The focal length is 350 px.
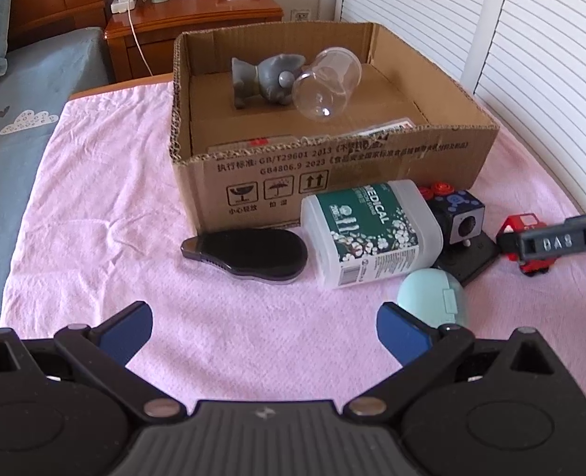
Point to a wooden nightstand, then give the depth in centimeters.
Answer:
[194,24], 74.6 centimeters

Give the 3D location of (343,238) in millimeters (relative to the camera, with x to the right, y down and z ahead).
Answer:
(31, 1, 212)

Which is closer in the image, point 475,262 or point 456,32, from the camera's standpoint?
point 475,262

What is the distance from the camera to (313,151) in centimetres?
21.2

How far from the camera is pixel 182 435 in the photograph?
51 mm

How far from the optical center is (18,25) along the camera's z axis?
655 mm

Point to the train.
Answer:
[525, 226]

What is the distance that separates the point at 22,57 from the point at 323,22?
85.3 cm

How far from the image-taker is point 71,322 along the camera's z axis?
0.667ft

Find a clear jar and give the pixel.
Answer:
(328,87)

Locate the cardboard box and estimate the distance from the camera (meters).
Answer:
(335, 146), 0.214 meters

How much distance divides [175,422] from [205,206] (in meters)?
0.18

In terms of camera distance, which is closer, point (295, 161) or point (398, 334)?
point (398, 334)

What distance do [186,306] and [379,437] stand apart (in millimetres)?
189

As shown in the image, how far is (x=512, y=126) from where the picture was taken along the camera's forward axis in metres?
0.56

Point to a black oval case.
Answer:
(246,254)

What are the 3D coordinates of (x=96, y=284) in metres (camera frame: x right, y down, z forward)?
(-0.140, 0.035, 0.223)

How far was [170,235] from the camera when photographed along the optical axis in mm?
254

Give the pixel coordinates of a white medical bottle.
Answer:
(368, 233)

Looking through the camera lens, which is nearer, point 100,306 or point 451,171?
point 100,306

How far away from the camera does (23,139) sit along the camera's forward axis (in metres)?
0.45

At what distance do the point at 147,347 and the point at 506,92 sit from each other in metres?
0.71

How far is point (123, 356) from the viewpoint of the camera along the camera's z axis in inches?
4.14
